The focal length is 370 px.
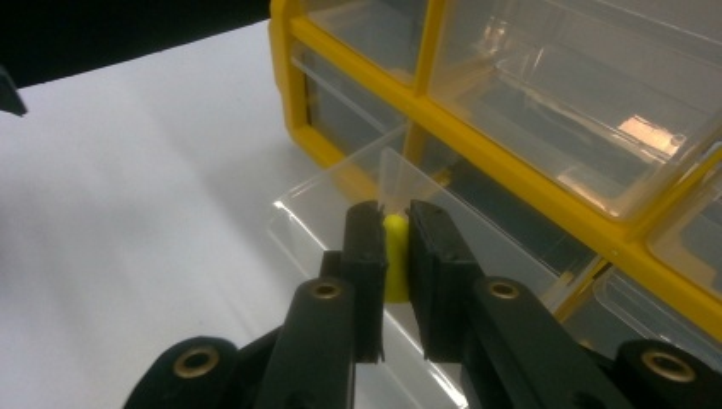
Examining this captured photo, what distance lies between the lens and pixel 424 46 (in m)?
0.183

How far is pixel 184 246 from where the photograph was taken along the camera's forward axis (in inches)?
10.90

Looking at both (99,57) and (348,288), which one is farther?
(99,57)

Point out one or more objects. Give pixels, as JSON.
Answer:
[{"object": "drawer", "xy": [341, 212]}]

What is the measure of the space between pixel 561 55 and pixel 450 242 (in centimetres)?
11.0

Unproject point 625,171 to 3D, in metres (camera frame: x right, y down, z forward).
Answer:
(0.104, -0.013, 0.143)

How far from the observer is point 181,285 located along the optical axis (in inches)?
10.12

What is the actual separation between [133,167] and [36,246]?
9.2cm

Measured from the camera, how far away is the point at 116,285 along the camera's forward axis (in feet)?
0.834

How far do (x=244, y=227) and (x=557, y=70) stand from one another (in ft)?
0.764

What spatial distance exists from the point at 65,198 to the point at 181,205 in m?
0.095

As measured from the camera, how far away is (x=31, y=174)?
0.314 m

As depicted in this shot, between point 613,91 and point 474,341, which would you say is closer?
point 474,341

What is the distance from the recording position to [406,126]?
0.215 meters

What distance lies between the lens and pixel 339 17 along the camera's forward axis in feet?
0.777

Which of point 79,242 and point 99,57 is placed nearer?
point 79,242

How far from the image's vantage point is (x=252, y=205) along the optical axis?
1.001 feet

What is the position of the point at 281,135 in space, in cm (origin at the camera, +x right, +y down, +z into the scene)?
(-7.6, -6.7, 36.0)
